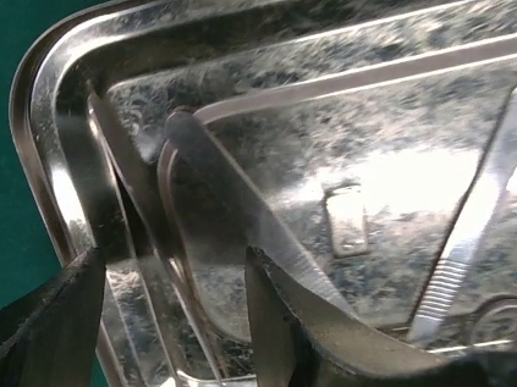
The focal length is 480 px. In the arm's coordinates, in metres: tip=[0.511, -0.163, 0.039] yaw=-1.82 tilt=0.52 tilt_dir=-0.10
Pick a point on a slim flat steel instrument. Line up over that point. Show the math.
Slim flat steel instrument: at (225, 208)
Spot straight below the gripper: (181, 232)
Offset right in the image ≈ 0.015 m
Offset up in the image ≈ 0.010 m
Image right, in the arm's axes = (cos(yaw), sin(yaw)) = (cos(-1.82), sin(-1.82)) = (-0.247, -0.969)
Image up, in the arm's axes = (-sin(yaw), cos(yaw)) = (0.969, -0.247)
Move = offset right · image right + offset up · image up = 0.015 · (-0.247, -0.969) + 0.010 · (0.969, -0.247) = (0.006, -0.017) m
Goal = tip + move = (0.511, -0.163) + (0.006, -0.017) = (0.517, -0.180) m
Distance to move = √(0.006² + (-0.017)²) = 0.018 m
Lined up to begin with (within 0.02 m)? 0.018 < 0.02, so yes
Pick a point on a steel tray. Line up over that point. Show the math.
Steel tray: at (317, 0)
Spot straight below the gripper: (181, 232)
Offset right in the image ≈ 0.039 m
Offset up in the image ≈ 0.075 m
Image right, in the arm's axes = (cos(yaw), sin(yaw)) = (cos(-1.82), sin(-1.82)) = (-0.247, -0.969)
Image up, in the arm's axes = (-sin(yaw), cos(yaw)) = (0.969, -0.247)
Move = offset right · image right + offset up · image up = 0.039 · (-0.247, -0.969) + 0.075 · (0.969, -0.247) = (0.063, -0.056) m
Goal = tip + move = (0.511, -0.163) + (0.063, -0.056) = (0.574, -0.219) m
Distance to move = √(0.063² + (-0.056)²) = 0.084 m
Lined up to begin with (within 0.02 m)? 0.084 ≥ 0.02, so no
